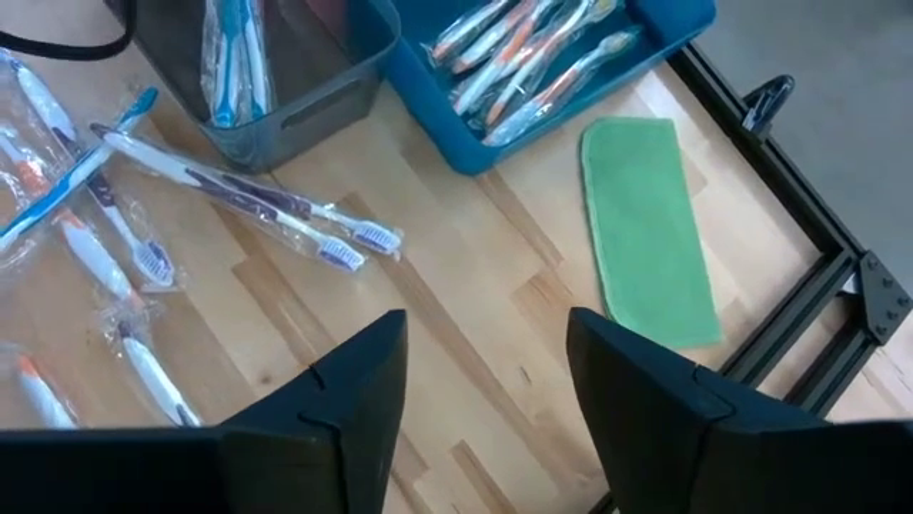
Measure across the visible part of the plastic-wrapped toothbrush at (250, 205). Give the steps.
True size ~ 18.2 cm
Endpoints: (97, 124), (362, 265)
Size in pixels = sqrt((362 - 97)**2 + (265 - 124)**2) = 300 px
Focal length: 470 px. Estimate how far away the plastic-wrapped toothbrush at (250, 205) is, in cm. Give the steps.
Depth = focal length * true size / size in pixels = 470 * 18.2 / 300 = 28.5 cm
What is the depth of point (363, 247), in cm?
32.7
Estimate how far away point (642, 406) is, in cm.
7.2
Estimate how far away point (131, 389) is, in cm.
27.5
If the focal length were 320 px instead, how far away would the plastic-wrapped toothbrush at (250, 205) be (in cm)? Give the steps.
Depth = focal length * true size / size in pixels = 320 * 18.2 / 300 = 19.4 cm
